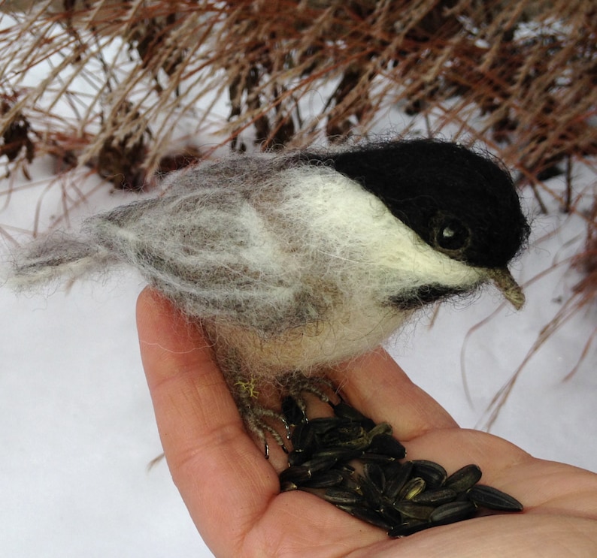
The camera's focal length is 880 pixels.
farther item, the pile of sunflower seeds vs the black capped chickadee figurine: the pile of sunflower seeds
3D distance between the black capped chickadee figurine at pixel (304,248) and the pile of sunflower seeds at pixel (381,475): 6.4 centimetres
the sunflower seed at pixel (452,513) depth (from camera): 19.8 centimetres
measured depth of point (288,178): 18.5 centimetres
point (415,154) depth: 17.9 centimetres
